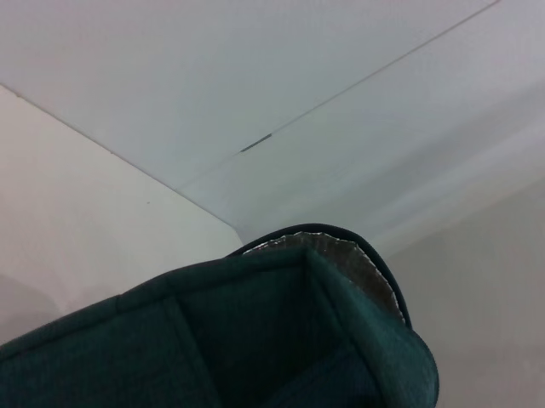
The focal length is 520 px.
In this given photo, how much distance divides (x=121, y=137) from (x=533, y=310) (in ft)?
4.59

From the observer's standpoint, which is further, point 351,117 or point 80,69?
point 351,117

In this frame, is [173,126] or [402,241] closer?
[173,126]

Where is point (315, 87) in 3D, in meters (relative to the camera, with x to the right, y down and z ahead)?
(0.055, -0.134, 0.587)

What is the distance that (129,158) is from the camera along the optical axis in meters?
0.56

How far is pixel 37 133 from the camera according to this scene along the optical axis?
42.0 cm

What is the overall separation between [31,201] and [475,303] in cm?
144.9

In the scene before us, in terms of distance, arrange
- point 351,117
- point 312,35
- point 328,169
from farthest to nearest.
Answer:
point 328,169 > point 351,117 > point 312,35

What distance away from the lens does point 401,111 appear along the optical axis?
73.6cm

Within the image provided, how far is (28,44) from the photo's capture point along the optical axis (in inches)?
15.03

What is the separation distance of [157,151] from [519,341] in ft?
4.38

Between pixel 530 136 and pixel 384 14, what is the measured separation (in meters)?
0.74

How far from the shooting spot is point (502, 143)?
1072mm

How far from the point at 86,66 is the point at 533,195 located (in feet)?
4.90

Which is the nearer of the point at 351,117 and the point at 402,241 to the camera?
the point at 351,117

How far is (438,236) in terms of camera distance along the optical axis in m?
1.61

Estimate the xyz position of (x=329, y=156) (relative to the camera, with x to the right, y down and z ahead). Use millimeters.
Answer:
(92, -74, 770)

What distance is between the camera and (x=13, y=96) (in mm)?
415

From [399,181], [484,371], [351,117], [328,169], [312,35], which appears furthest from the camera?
[484,371]

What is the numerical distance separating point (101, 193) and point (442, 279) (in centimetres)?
132.3

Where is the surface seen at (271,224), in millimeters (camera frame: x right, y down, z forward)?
(7, 33, 925)

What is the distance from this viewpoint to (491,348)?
59.68 inches

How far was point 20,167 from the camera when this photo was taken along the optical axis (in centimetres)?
37.4
